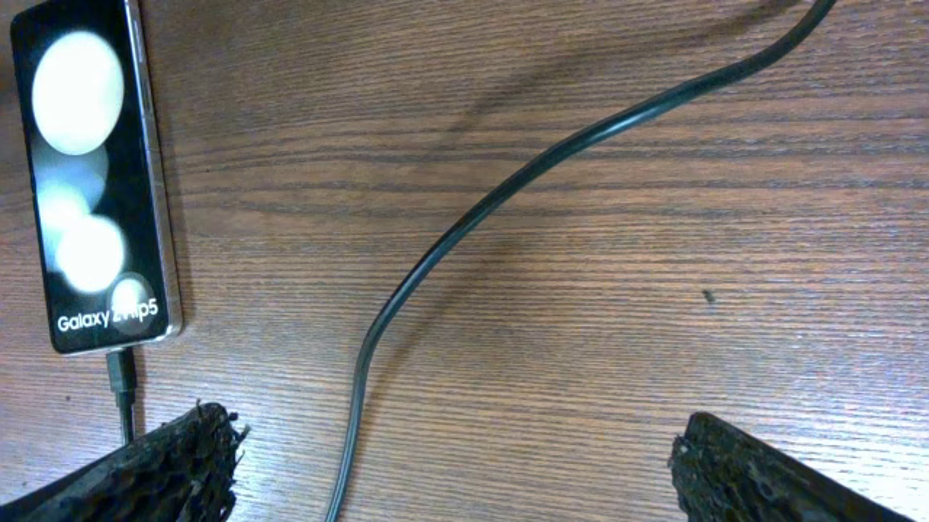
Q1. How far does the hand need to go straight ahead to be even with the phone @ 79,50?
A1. roughly 164 millimeters

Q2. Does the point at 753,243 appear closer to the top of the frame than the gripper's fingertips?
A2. yes

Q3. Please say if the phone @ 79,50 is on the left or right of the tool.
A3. left

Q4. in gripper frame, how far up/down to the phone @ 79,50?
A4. up: 70 millimeters

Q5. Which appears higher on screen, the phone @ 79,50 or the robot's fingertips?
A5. the phone @ 79,50

